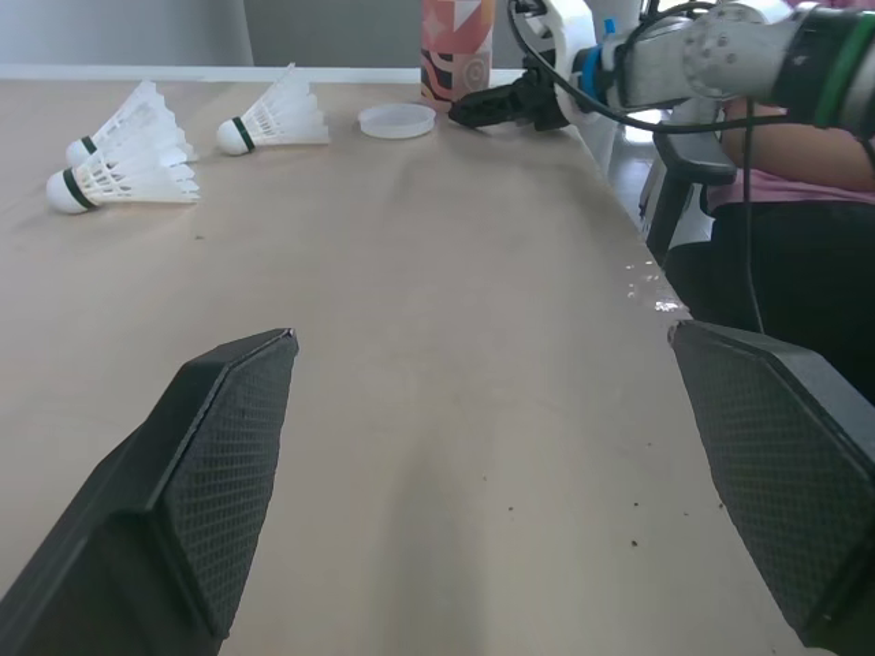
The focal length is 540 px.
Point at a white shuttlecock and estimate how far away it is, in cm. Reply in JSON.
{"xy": [283, 116], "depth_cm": 38.5}
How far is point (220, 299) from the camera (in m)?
0.260
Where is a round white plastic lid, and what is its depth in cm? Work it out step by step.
Position in the image: (384, 122)
Endpoints: (360, 121), (434, 121)
Size in pixels = 434 - 360 = 74 px
Physical size ~ 6.1 cm
Depth = focal length * physical size / size in pixels = 540 * 6.1 / 74 = 44.5 cm
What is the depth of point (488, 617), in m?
0.137
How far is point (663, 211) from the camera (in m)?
0.795
